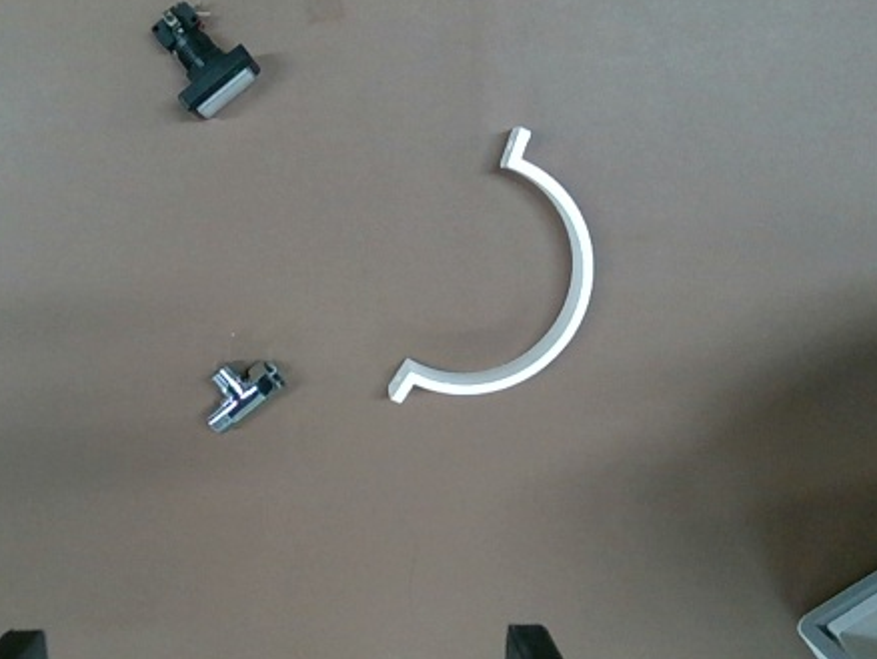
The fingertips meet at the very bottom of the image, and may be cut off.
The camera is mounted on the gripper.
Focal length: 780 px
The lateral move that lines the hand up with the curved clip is 2.6 inches to the right.
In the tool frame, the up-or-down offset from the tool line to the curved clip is 0.6 inches up.
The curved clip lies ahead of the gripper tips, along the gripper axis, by 14.1 inches.
